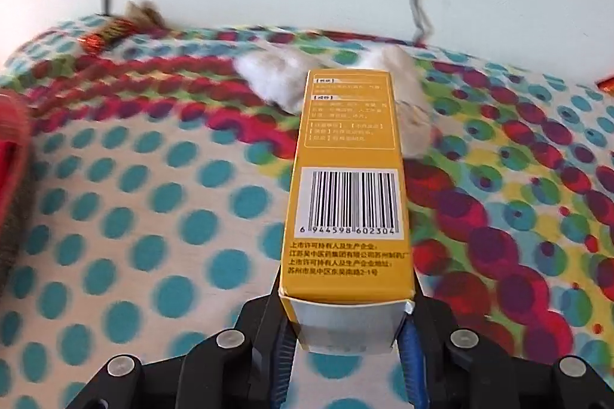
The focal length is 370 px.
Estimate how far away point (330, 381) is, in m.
0.145
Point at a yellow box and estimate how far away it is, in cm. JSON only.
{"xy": [345, 265], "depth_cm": 7.9}
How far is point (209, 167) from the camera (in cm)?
22.9
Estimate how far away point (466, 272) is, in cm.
18.4
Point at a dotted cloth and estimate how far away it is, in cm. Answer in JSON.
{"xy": [561, 240], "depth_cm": 19.7}
